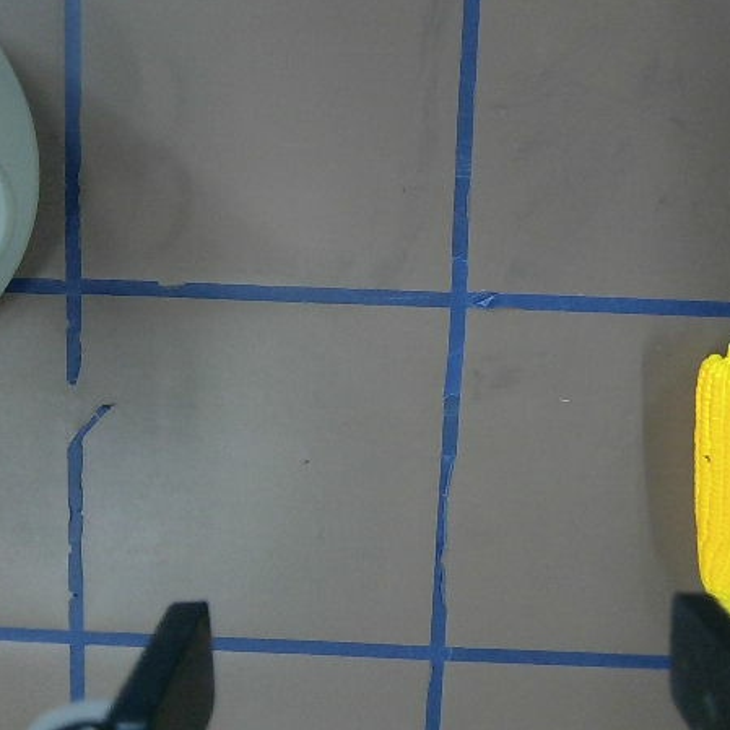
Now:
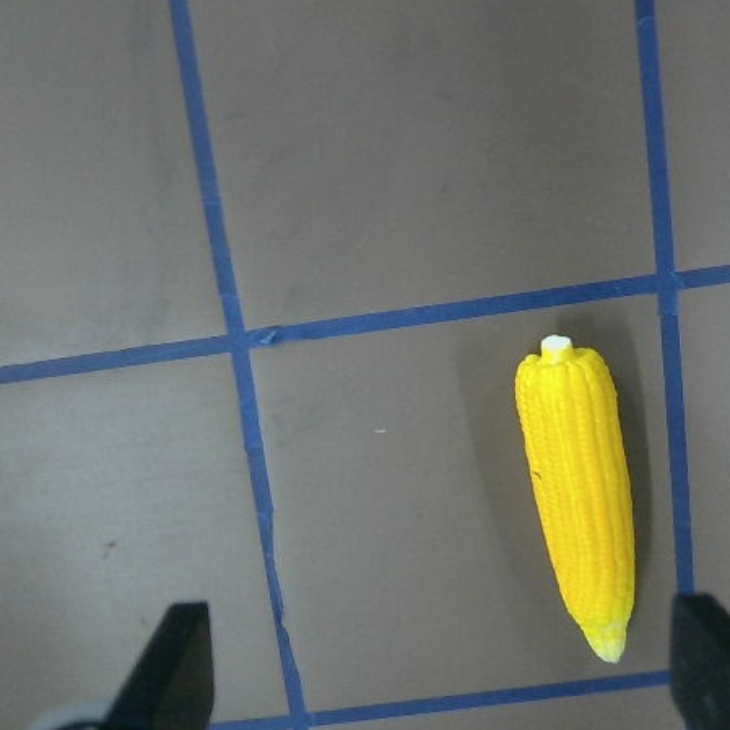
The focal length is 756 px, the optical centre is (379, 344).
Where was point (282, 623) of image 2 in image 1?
[441, 559]
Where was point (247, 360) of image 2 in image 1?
[463, 317]
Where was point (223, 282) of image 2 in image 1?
[458, 246]
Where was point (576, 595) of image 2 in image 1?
[720, 570]
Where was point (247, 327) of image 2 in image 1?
[469, 289]
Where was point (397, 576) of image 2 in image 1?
[551, 533]
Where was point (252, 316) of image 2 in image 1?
[476, 280]
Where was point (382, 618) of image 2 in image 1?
[530, 569]
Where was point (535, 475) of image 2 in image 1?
[704, 458]
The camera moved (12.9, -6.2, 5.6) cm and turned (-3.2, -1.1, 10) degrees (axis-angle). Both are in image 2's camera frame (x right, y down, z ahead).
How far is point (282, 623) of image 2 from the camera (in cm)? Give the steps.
Same point in image 1: (441, 559)
Lens distortion: small
Without the rotation = (441, 559) rotated by (3.2, 1.1, -10) degrees = (487, 500)
Disparity in x = 487 − 282 = 205 px
Pixels from centre = 487 − 379 = 108 px
Depth = (focal length × move right − pixels from centre × move ahead) / disparity = (756 × 12.9 − 108 × 5.6) / 205 = (9752.4 − 604.8) / 205 = 9147.6 / 205 = 44.6 cm
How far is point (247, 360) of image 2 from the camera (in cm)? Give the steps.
Same point in image 1: (463, 317)
Lens distortion: small
Without the rotation = (463, 317) rotated by (3.2, 1.1, -10) degrees = (468, 259)
Disparity in x = 468 − 247 = 221 px
Pixels from centre = 468 − 379 = 89 px
Depth = (focal length × move right − pixels from centre × move ahead) / disparity = (756 × 12.9 − 89 × 5.6) / 221 = (9752.4 − 498.4) / 221 = 9254 / 221 = 41.9 cm
